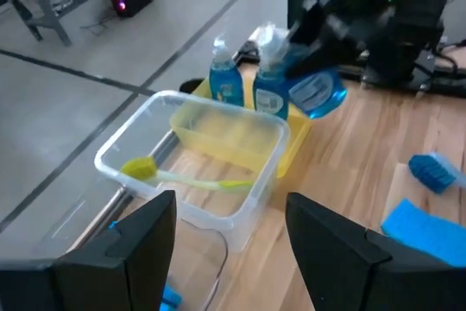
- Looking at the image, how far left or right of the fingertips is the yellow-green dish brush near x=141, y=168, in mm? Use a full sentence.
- To line the gripper up with the yellow-green dish brush near x=141, y=168, it needs to move 122 mm left.
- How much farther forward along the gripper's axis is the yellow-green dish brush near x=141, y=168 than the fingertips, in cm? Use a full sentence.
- Measured along the approach axis, the fingertips are short of the yellow-green dish brush near x=141, y=168 by 31.7 cm.
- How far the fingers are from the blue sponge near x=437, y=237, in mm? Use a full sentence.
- From the end effector fingertips to the blue sponge near x=437, y=237 it is 422 mm.
